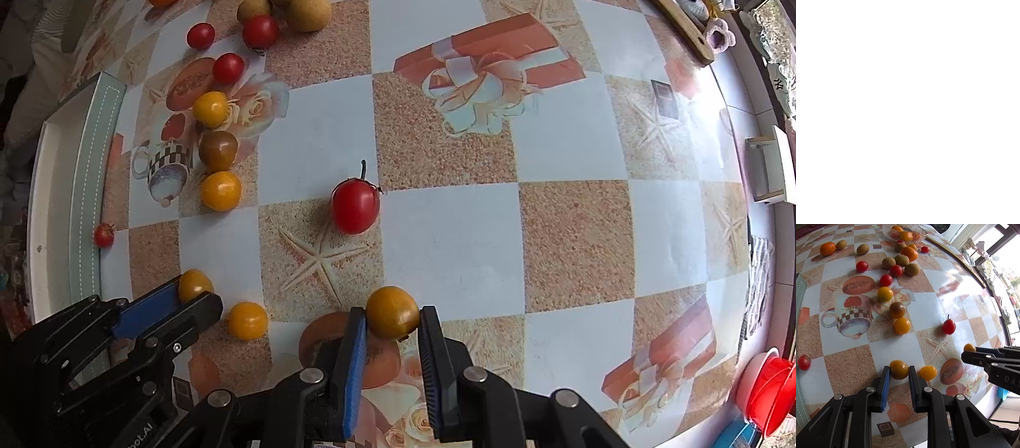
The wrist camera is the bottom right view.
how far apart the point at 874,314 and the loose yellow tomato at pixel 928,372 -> 4.1 inches
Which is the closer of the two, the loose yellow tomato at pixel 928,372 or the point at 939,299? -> The loose yellow tomato at pixel 928,372
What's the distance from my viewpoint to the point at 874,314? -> 5.4 inches
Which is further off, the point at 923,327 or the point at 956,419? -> The point at 923,327
